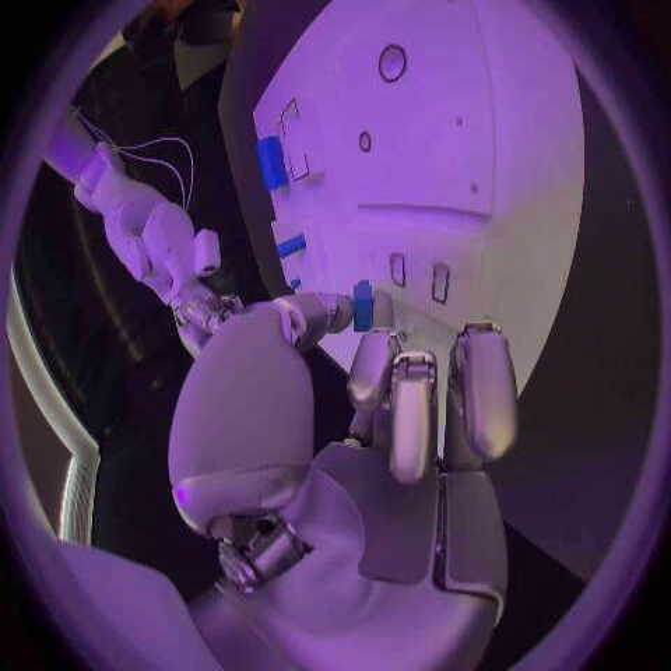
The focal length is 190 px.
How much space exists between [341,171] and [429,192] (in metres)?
0.081

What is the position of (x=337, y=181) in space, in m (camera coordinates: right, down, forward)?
(-0.001, -0.112, 0.148)

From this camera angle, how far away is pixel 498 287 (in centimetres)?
9.0

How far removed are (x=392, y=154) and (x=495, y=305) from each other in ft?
0.337

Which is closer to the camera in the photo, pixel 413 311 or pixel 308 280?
pixel 413 311

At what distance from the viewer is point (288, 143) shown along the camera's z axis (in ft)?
0.550

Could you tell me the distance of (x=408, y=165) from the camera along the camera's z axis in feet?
0.316

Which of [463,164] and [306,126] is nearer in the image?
[463,164]

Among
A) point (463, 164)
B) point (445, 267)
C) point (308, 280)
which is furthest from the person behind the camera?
point (308, 280)

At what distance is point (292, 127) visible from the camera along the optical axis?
0.153 m

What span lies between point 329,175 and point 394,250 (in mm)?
86

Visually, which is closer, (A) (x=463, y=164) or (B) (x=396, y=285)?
(A) (x=463, y=164)

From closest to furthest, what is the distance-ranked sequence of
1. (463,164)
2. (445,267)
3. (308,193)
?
(463,164), (445,267), (308,193)

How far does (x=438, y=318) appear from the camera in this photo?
0.435 feet

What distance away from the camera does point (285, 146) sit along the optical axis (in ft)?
0.567

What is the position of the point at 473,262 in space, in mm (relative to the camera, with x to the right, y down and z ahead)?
(82, -37, 96)

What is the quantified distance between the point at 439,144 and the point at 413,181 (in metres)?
0.026

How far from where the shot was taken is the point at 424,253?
0.120 metres

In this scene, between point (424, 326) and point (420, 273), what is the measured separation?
0.040 m

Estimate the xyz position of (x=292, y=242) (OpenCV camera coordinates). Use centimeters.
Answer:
(-5.8, -9.7, 22.7)

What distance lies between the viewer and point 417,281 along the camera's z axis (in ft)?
0.440

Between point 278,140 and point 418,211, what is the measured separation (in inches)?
7.49

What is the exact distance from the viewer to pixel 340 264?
199 mm
